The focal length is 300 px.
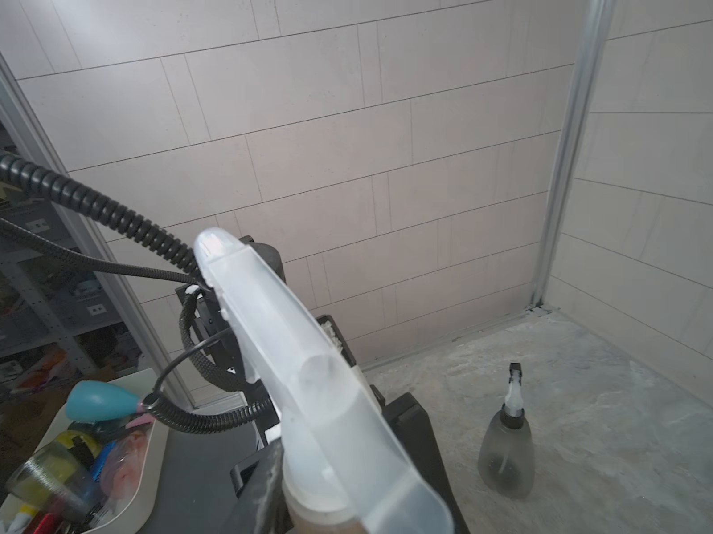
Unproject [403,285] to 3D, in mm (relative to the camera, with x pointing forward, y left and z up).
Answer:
(790, -118, -49)

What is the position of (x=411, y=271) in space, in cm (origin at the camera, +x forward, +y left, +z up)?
(77.8, -13.6, -1.4)

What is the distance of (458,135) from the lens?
675mm

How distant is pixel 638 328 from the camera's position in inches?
27.82

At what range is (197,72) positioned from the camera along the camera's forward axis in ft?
1.597

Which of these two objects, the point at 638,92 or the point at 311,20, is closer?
the point at 311,20

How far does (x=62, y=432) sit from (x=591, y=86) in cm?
132.3

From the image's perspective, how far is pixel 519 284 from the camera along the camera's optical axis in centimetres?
91.5

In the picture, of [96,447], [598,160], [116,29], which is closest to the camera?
[116,29]

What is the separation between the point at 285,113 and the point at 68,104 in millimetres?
335

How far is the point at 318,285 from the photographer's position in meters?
0.712

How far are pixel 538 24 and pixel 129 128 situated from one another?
77.3 cm

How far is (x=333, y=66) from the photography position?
1.797 ft

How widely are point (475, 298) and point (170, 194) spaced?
2.618 feet

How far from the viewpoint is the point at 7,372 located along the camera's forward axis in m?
1.633

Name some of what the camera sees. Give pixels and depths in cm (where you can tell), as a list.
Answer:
- grey bottle (506, 458): 48.2 cm
- clear nozzle (290, 369)

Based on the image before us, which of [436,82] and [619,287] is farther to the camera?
[619,287]

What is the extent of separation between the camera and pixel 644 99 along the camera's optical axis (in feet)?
2.022
